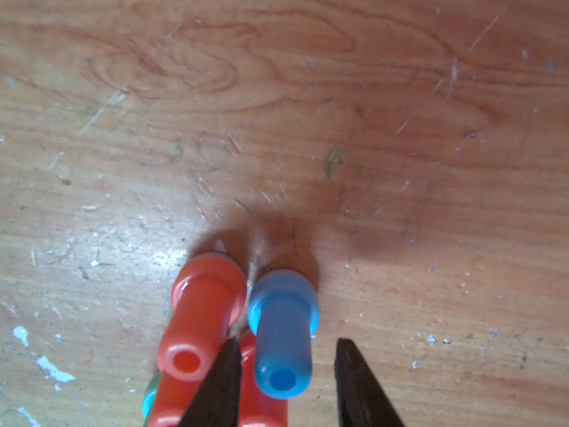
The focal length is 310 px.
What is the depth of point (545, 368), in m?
0.138
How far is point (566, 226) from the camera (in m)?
0.116
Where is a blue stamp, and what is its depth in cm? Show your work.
Position in the image: (281, 333)
Edges: (254, 334), (313, 334)
Size in pixels = 313 − 254 = 59 px
Real size ≈ 1.9 cm
Distance from the camera = focal length × real size ÷ size in pixels = 310 × 1.9 ÷ 59 = 10.0 cm
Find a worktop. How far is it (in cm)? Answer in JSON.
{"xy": [335, 58], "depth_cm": 9.7}
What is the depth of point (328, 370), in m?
0.137
